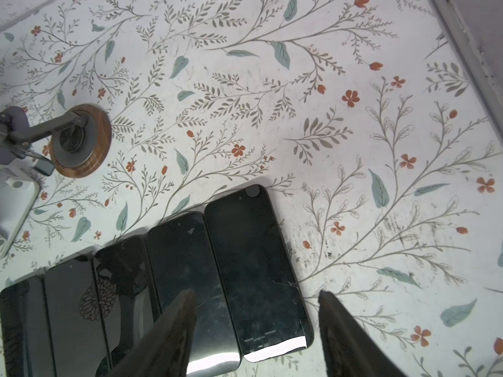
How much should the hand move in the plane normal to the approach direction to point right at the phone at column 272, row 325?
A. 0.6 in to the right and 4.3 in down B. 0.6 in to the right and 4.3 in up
A
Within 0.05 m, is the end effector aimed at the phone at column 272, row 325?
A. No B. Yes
A
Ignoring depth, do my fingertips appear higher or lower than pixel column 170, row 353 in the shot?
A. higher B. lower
A
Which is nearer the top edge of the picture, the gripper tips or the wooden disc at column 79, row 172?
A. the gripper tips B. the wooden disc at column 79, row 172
B
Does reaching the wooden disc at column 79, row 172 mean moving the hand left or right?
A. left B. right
A
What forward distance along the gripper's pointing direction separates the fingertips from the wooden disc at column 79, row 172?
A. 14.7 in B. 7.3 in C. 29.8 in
B
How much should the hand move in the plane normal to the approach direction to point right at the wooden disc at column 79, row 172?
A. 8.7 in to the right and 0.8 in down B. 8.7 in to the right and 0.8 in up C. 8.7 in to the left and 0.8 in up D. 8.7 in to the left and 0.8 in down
D
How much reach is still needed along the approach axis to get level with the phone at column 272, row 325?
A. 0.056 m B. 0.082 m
A
